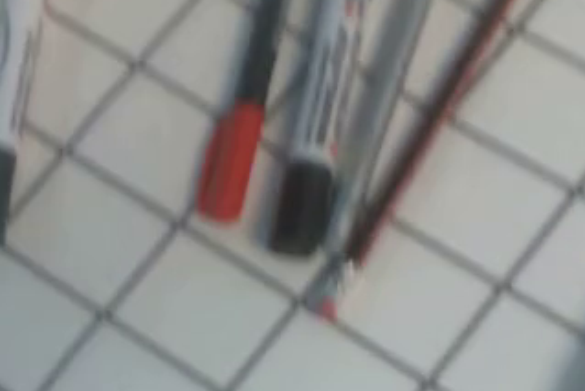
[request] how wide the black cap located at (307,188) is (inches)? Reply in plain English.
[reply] In reality, the black cap located at (307,188) is 0.7 inches wide.
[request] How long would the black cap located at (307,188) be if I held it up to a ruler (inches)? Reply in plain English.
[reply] The span of the black cap located at (307,188) along its longest direction is 1.2 inches.
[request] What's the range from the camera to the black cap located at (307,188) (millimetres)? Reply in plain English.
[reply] The black cap located at (307,188) lies at roughly 351 millimetres from the camera.
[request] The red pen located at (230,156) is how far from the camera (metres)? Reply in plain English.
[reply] The camera is separated from the red pen located at (230,156) by 0.360 metres.
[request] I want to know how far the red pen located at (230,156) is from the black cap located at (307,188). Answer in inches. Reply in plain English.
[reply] The black cap located at (307,188) lies at a distance from the red pen located at (230,156) of about 1.1 inches.
